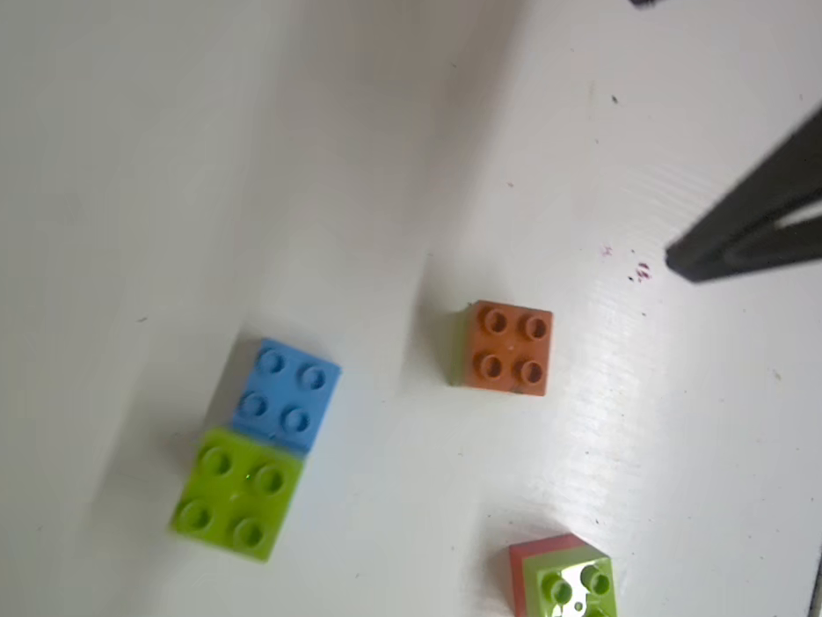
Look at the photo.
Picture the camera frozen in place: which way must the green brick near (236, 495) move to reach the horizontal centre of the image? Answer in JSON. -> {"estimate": "right"}
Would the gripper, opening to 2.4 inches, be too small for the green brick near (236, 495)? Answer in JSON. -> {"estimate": false}
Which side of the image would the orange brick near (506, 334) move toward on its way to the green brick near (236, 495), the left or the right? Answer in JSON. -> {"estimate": "left"}
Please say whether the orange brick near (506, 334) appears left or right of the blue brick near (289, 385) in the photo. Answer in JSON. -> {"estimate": "right"}
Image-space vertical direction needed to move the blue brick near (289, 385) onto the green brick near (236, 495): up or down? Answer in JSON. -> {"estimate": "down"}
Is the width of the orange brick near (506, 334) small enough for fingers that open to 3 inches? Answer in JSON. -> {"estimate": true}
